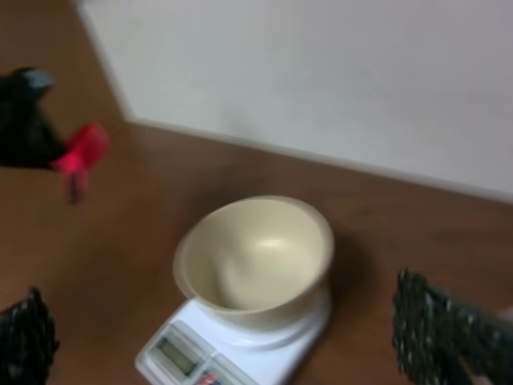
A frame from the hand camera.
[request] Quick one: in the hand's frame, is the white scale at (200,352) up or down from the tool line, and how far in cm? Format: JSON Positive means up.
[reply] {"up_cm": -26}
[request] What's the approach distance from the fingertips to the white scale in cm? Format: JSON
[reply] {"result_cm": 21}
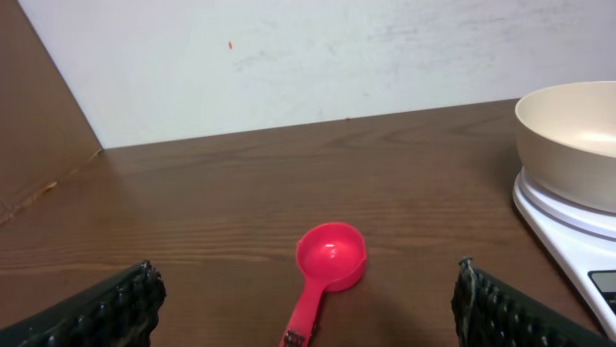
[request] What's the approach distance from the fingertips to the red scoop in cm? Format: JSON
[reply] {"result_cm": 17}
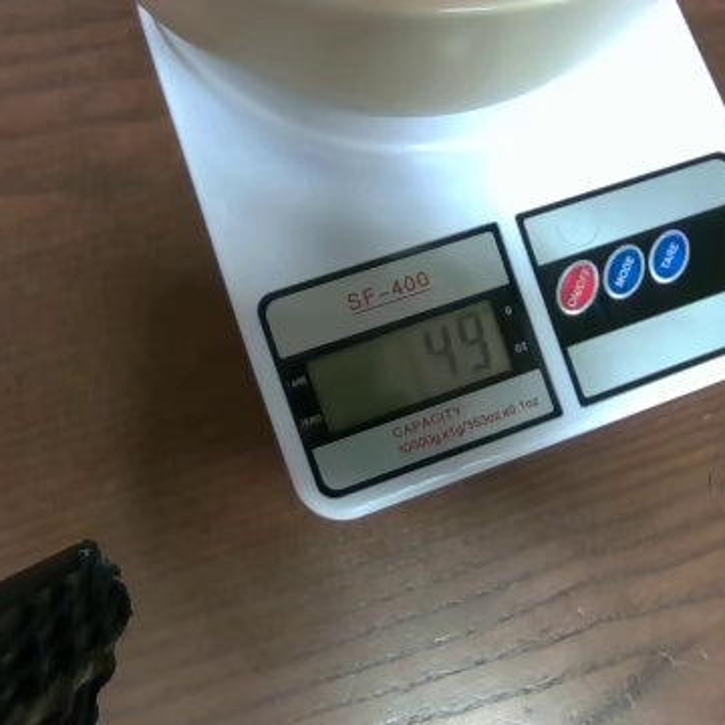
[request] What's the approach distance from the fingertips to the white scale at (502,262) in cm? Format: JSON
[reply] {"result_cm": 10}
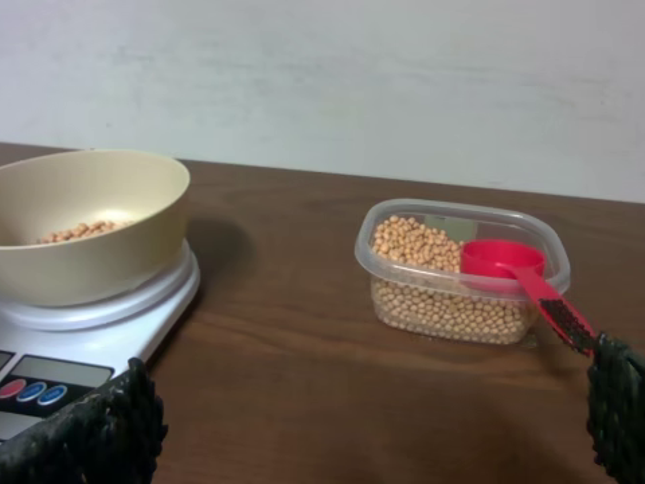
[request] What's the approach distance from the fingertips to the white scale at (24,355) in cm? Format: JSON
[reply] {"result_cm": 16}
